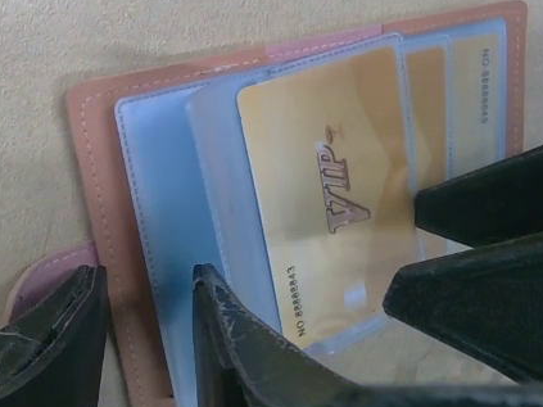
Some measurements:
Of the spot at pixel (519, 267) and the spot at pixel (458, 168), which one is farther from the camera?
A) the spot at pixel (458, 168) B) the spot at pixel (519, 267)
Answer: A
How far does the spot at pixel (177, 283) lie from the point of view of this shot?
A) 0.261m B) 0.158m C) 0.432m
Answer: B
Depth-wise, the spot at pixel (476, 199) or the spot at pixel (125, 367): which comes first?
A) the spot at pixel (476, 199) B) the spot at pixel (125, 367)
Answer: B
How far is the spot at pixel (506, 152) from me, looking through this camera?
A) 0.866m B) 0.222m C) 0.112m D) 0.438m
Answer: B
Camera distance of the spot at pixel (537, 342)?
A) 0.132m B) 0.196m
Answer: A
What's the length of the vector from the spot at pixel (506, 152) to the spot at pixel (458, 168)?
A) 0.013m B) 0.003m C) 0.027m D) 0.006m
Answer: C
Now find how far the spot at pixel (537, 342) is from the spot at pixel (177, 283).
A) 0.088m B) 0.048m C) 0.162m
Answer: A
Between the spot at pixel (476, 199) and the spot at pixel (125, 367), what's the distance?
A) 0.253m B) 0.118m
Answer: B
